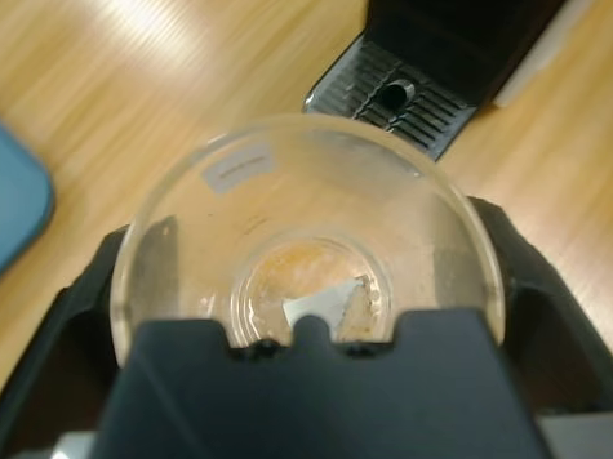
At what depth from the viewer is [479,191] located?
23.2 cm

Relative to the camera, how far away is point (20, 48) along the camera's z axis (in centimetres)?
26.8

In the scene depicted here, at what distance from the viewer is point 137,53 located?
26.4 cm

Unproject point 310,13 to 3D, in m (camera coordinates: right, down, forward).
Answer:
(0.003, -0.148, 0.267)

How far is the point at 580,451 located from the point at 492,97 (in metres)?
0.217

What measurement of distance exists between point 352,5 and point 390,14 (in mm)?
74

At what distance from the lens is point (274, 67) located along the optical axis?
0.844ft

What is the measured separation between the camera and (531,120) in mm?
242

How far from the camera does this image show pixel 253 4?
0.270 metres

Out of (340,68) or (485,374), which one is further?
(340,68)

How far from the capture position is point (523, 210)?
22.7cm

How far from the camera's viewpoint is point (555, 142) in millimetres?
238

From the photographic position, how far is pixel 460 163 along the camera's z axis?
0.775 feet

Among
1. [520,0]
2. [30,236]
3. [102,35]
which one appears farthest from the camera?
[102,35]

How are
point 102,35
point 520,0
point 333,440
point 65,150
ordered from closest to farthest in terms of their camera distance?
point 333,440, point 520,0, point 65,150, point 102,35

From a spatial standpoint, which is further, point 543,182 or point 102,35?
point 102,35

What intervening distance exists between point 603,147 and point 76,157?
0.328 m

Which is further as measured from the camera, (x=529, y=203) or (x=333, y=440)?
(x=529, y=203)

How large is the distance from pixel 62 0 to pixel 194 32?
0.344 feet

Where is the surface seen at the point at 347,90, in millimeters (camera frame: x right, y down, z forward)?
(24, -80, 223)

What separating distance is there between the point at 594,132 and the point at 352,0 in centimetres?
17.7

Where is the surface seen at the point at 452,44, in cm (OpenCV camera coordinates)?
(7.4, -9.4, 19.8)

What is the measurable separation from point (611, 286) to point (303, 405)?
0.239m
